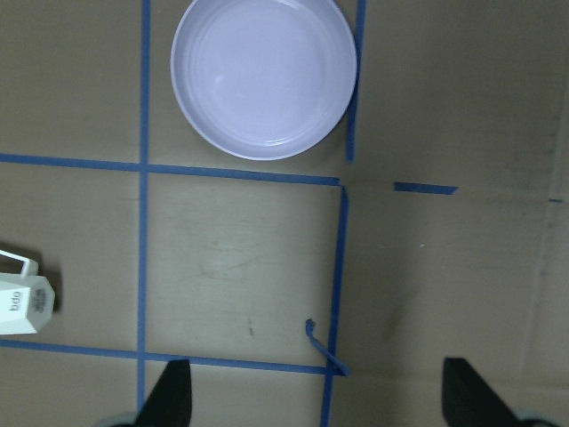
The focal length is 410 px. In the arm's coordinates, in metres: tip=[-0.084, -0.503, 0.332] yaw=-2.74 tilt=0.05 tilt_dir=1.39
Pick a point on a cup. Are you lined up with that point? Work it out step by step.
Cup: pixel (27, 293)
Where the gripper would land: (305, 221)
Error right in the picture ≈ -0.312 m
Error up in the picture ≈ -0.070 m
Picture right, in the arm's axes = (cos(yaw), sin(yaw)) = (cos(-2.74), sin(-2.74)) = (-0.920, -0.391)
Picture up, in the arm's axes = (-sin(yaw), cos(yaw)) = (0.391, -0.920)
Move = error right × picture right + error up × picture up = -0.312 × (-0.920, -0.391) + (-0.070) × (0.391, -0.920) = (0.260, 0.186) m
Goal = tip + move = (-0.084, -0.503) + (0.260, 0.186) = (0.176, -0.317) m
Distance to move = √(0.260² + 0.186²) = 0.320 m
Lined up (within 0.02 m)? 0.320 ≥ 0.02, so no
